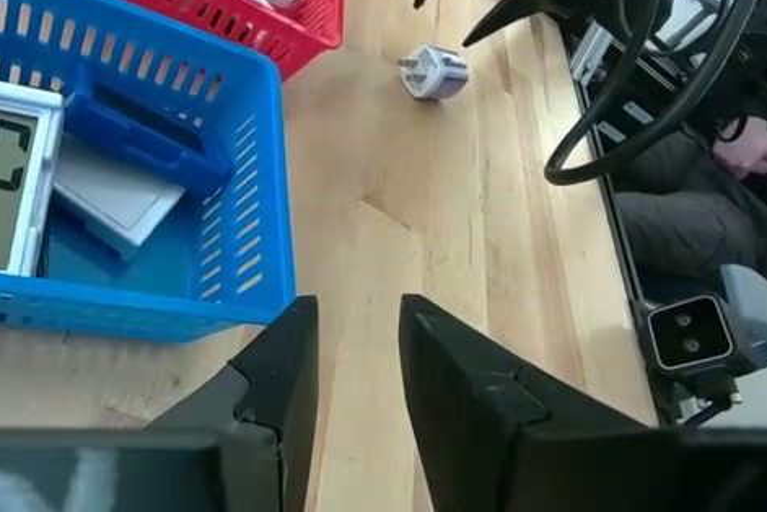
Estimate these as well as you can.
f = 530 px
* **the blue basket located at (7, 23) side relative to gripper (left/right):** Left
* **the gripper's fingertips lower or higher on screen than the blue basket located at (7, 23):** Lower
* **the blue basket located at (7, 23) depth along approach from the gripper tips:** 3.8 inches
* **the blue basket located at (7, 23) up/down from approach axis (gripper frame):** 2.3 inches up
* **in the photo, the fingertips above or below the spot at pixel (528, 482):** Above
